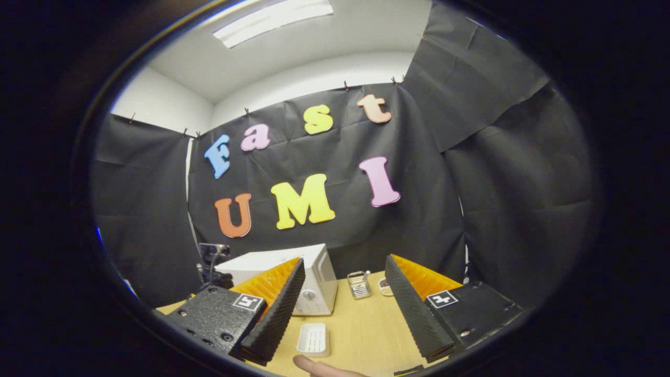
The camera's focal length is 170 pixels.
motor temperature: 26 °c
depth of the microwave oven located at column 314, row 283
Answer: ~0.429 meters.
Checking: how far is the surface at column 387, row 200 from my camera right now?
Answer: ~0.876 meters.
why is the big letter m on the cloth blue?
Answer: the m is actually yellow, not blue.
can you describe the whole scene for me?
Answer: a gripper with two dark jaws and orange inserts is open over a light wooden table, with a white appliance and a few small items on it. behind the table, black cloth covers the walls and has big colorful letters on it. part of a person's hand shows at the bottom edge, and there's a bright light on the ceiling.
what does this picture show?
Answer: it's a fisheye view of an open gripper in front of a wooden table, with colorful letters hanging on a black cloth backdrop.
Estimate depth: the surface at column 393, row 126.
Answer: ~0.933 meters.
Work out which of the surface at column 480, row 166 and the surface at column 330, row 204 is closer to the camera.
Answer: The surface at column 480, row 166.
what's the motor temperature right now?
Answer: the motor temperature is 26 °c.
